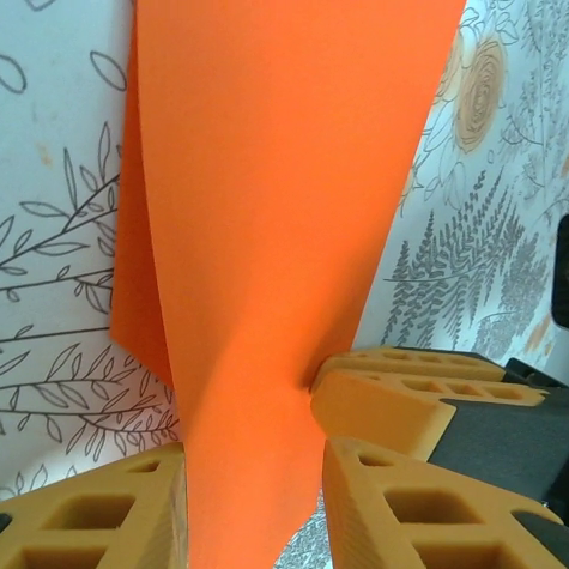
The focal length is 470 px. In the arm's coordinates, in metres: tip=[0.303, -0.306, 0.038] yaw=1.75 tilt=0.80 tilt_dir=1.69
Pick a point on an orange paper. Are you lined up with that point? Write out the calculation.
Orange paper: pixel (276, 113)
Spot straight below the gripper: (182, 405)
Offset right in the picture ≈ 0.032 m
Offset up in the picture ≈ 0.060 m
Picture right, in the arm's axes = (cos(yaw), sin(yaw)) = (cos(1.75), sin(1.75)) = (-0.178, 0.984)
Picture up, in the arm's axes = (-sin(yaw), cos(yaw)) = (-0.984, -0.178)
Move = offset right × picture right + offset up × picture up = 0.032 × (-0.178, 0.984) + 0.060 × (-0.984, -0.178) = (-0.065, 0.021) m
New position = tip + move = (0.303, -0.306) + (-0.065, 0.021) = (0.238, -0.285) m
Distance to move = √((-0.065)² + 0.021²) = 0.068 m
Lined up (within 0.02 m)? 0.068 ≥ 0.02, so no
